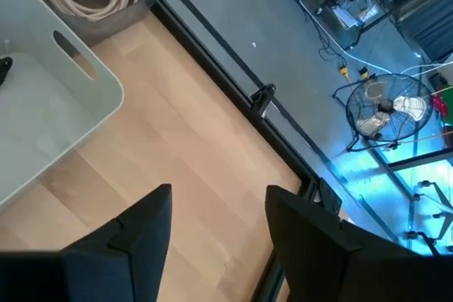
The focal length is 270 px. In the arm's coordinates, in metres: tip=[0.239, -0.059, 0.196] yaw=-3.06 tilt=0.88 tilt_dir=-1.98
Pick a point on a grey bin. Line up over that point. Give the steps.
Grey bin: pixel (22, 126)
Going straight down, the gripper lands at: (104, 237)
Error right in the picture ~ -0.096 m
Error up in the picture ~ 0.103 m
Picture right, in the arm's axes = (cos(yaw), sin(yaw)) = (cos(-3.06), sin(-3.06)) = (-0.997, -0.082)
Picture up, in the arm's axes = (-sin(yaw), cos(yaw)) = (0.082, -0.997)
Move = error right * picture right + error up * picture up = -0.096 * (-0.997, -0.082) + 0.103 * (0.082, -0.997) = (0.104, -0.095) m
Goal = tip + move = (0.239, -0.059) + (0.104, -0.095) = (0.343, -0.154) m
Length of the move = sqrt(0.104**2 + (-0.095)**2) = 0.141 m
Lined up to begin with (within 0.02 m)? 0.141 >= 0.02, so no
